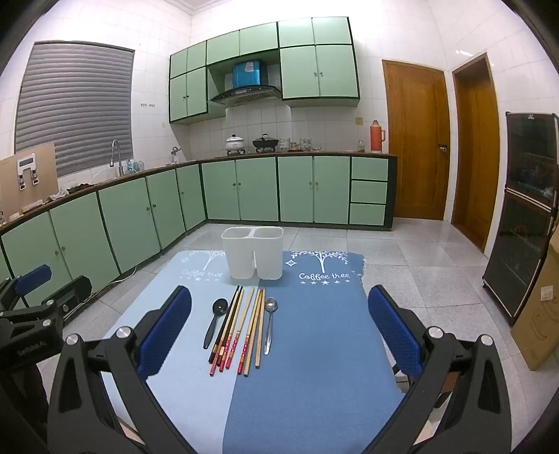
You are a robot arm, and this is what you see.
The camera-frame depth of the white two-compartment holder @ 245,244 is 20.2in.
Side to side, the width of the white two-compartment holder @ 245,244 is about 5.6in.
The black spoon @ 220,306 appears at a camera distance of 17.0in.
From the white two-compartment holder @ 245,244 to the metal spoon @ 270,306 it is 6.3in.
